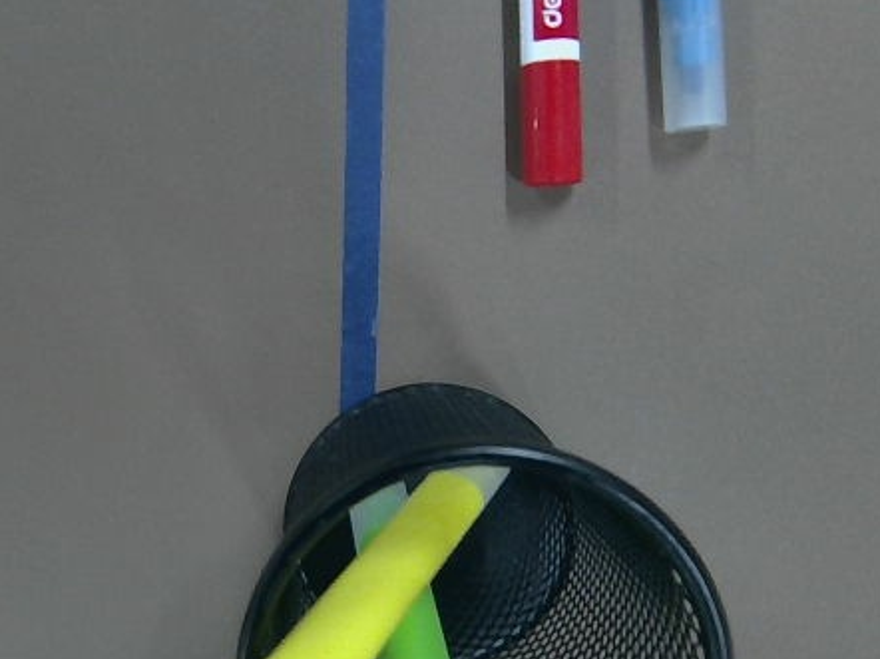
How long is the red cap please?
1. 5.9 centimeters
2. 3.1 centimeters
3. 1.6 centimeters
2. 3.1 centimeters

need width of the red cap
1. 1.5 centimeters
2. 2.6 centimeters
1. 1.5 centimeters

Quick one: depth of the red cap?
1. 49.2 centimeters
2. 23.6 centimeters
2. 23.6 centimeters

